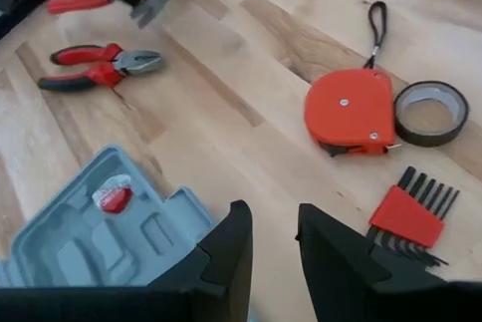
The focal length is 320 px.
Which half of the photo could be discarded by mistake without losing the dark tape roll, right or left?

left

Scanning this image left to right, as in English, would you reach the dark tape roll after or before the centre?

after

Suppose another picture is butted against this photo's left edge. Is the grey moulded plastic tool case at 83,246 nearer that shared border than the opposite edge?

yes

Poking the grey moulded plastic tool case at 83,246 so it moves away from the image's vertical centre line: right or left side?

right

